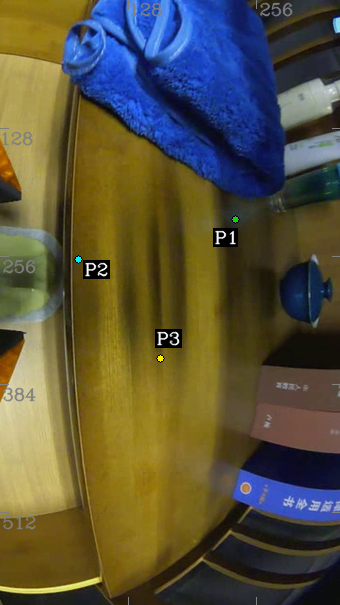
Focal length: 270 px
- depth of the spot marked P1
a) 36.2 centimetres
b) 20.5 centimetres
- b) 20.5 centimetres
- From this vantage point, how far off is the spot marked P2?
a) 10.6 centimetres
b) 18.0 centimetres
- a) 10.6 centimetres
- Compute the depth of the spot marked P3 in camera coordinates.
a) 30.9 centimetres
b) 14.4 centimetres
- b) 14.4 centimetres
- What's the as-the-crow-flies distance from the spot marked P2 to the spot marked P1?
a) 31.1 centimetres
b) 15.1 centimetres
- b) 15.1 centimetres
